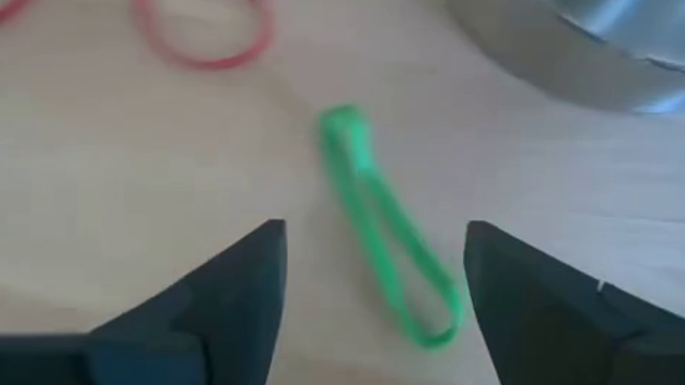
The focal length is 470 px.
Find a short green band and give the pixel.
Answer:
(386,254)

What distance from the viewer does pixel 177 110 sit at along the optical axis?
0.14m

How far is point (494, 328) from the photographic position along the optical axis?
0.304 feet

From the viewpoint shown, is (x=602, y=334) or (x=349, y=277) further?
(x=349, y=277)

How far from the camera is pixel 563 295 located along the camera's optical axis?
72mm

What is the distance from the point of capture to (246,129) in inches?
5.71

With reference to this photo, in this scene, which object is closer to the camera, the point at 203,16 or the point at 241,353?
the point at 241,353

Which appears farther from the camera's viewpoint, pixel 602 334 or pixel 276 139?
pixel 276 139

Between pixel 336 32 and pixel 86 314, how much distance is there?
0.371ft

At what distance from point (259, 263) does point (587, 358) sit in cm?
5.0

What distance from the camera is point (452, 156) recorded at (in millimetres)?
148

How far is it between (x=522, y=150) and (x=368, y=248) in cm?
5.8

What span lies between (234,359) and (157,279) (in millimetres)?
78

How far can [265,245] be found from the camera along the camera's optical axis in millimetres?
88

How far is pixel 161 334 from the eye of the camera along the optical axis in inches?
2.21

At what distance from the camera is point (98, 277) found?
0.443 ft

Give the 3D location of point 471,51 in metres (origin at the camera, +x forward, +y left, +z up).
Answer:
(0.155, -0.042, 0.046)

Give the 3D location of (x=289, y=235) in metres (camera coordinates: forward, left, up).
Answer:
(0.141, 0.016, -0.013)
